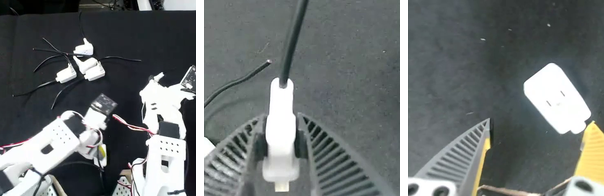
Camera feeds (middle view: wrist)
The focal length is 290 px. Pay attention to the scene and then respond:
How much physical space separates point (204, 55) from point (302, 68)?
0.13 m

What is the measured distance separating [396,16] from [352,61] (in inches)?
2.16

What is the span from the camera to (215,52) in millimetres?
322

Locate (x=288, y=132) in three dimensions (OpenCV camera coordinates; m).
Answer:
(-0.006, 0.014, 0.122)

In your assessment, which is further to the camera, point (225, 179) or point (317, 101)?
point (317, 101)

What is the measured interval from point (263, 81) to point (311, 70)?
5.0 cm

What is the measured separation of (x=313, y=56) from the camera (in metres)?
0.27

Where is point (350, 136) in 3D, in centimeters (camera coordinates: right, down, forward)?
(3.8, 2.9, 22.4)

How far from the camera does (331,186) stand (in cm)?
8.9

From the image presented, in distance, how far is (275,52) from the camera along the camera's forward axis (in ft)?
0.94

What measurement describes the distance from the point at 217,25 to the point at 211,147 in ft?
0.51

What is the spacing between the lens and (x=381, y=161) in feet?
0.68

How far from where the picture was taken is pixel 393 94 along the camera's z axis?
8.77 inches

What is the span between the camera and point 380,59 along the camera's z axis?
9.38 inches

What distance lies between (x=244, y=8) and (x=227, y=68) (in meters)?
0.08

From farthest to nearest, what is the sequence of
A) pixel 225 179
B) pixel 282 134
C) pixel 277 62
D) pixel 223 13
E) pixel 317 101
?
pixel 223 13 → pixel 277 62 → pixel 317 101 → pixel 282 134 → pixel 225 179

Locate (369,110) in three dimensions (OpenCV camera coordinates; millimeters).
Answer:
(52, 10, 226)

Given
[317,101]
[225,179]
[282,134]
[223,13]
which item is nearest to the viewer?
[225,179]

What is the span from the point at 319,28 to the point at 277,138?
0.18 m

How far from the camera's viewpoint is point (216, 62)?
31.5 cm

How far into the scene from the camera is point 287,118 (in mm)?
124

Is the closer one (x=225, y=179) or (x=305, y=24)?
(x=225, y=179)

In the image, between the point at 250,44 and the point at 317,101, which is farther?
the point at 250,44
